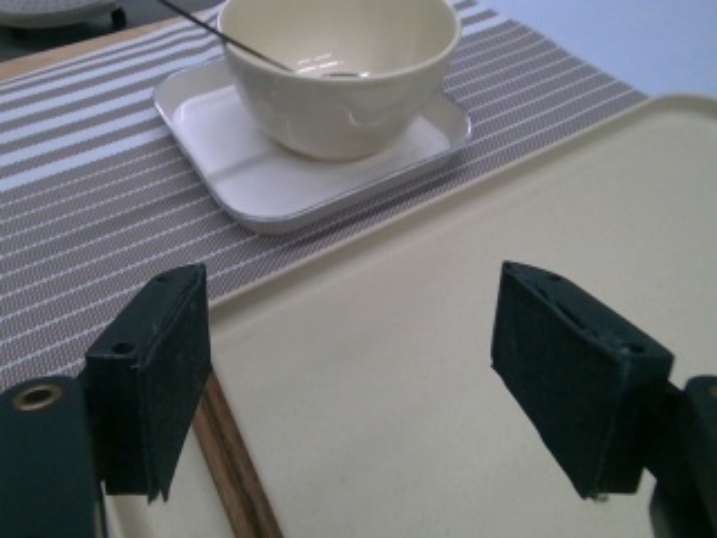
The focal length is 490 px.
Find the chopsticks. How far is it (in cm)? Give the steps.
Position in the image: (236, 476)
Edges: (212, 470), (247, 455)
Span in pixels = √((247 - 212)² + (470 - 455)²) = 38 px
Actual span ≈ 1.3 cm
Depth = focal length · actual span / span in pixels = 490 · 1.3 / 38 = 16.8 cm
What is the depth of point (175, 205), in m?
0.256
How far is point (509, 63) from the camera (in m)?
0.342
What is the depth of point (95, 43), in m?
0.405
